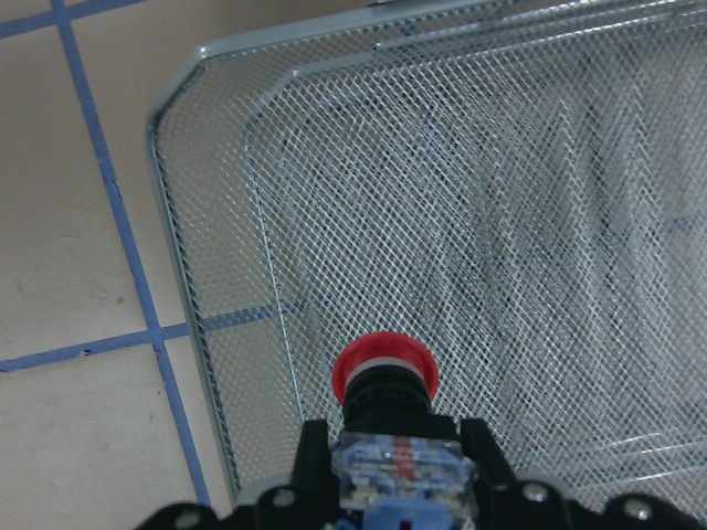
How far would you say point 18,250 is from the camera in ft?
1.262

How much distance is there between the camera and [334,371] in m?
0.197

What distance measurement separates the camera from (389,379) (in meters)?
0.175

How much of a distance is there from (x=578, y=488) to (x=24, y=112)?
477 mm

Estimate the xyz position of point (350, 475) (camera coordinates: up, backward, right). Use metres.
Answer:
(-0.055, -0.131, -0.002)

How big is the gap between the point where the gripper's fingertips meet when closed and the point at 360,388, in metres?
0.025

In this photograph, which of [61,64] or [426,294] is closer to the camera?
[426,294]

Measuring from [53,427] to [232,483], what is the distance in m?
0.247

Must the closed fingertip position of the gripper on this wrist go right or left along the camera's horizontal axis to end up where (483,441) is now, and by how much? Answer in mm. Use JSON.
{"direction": "right", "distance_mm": 23}

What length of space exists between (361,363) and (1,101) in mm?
351

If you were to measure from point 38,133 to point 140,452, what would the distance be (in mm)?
257

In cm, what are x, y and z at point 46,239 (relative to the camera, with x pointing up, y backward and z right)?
(1.7, -38.3, -23.5)

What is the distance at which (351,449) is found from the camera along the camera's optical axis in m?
0.136

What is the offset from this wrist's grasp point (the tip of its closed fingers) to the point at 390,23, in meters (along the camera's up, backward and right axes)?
(0.151, -0.036, 0.001)

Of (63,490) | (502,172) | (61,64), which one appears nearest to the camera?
(502,172)

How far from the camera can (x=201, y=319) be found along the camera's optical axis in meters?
0.233

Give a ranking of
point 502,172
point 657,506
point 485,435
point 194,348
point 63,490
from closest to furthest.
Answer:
point 657,506
point 485,435
point 194,348
point 502,172
point 63,490

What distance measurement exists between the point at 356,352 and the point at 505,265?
0.173 meters

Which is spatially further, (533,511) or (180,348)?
(180,348)

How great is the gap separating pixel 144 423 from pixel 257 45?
0.329m

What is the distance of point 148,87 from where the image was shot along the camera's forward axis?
0.364 meters

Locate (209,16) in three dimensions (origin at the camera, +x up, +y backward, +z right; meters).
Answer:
(0.171, -0.355, -0.105)

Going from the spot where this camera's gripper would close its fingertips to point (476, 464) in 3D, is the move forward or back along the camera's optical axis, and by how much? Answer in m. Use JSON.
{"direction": "back", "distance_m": 0.027}

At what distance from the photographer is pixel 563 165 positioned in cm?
32.8

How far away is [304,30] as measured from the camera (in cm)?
18.8

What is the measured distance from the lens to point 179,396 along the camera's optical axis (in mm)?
400

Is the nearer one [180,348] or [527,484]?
[527,484]
